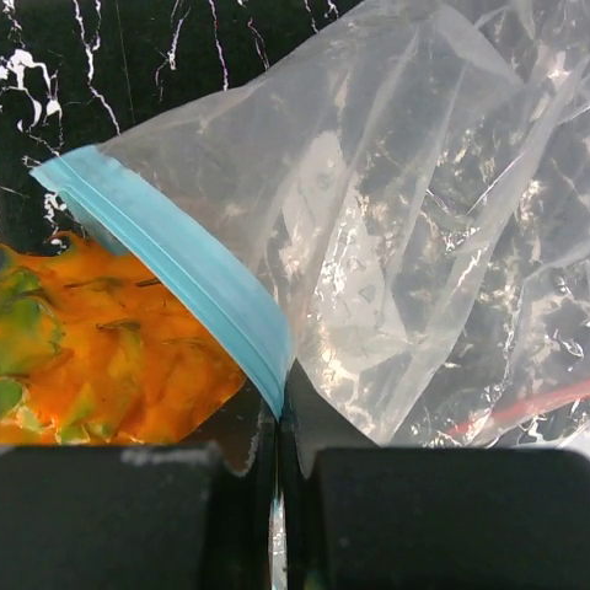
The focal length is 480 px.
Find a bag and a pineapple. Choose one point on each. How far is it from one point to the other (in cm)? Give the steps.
Bag: at (416, 212), depth ≈ 29.6 cm
Pineapple: at (71, 349), depth ≈ 12.4 cm
Difference across the image ≈ 15.2 cm
Depth difference = 29.6 − 12.4 = 17.2 cm
Distance = √(difference across the image² + depth difference²) = √(15.2² + 17.2²) = 23.0 cm
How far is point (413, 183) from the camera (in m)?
0.292
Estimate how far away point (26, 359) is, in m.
0.121
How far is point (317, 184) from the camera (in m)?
0.297
